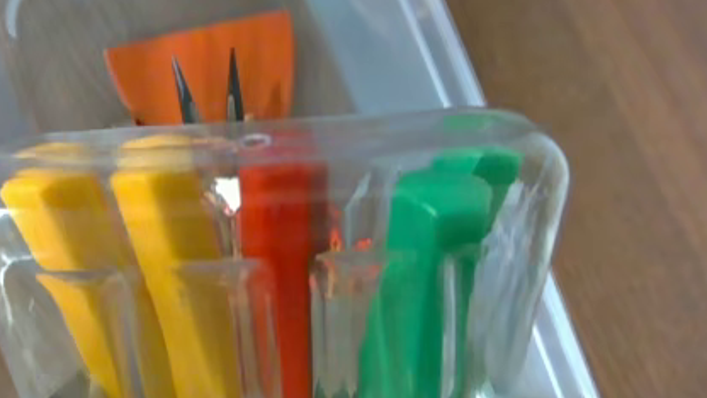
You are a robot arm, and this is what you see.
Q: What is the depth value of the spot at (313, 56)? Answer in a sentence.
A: The camera sees the spot at (313, 56) at a depth of 0.308 meters.
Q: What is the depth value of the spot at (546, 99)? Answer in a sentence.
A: The camera sees the spot at (546, 99) at a depth of 0.347 meters.
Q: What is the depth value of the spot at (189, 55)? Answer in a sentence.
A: The camera sees the spot at (189, 55) at a depth of 0.280 meters.
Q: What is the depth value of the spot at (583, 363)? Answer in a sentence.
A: The camera sees the spot at (583, 363) at a depth of 0.337 meters.
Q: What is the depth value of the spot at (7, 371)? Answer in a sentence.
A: The camera sees the spot at (7, 371) at a depth of 0.248 meters.
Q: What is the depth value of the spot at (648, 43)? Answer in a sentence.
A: The camera sees the spot at (648, 43) at a depth of 0.372 meters.
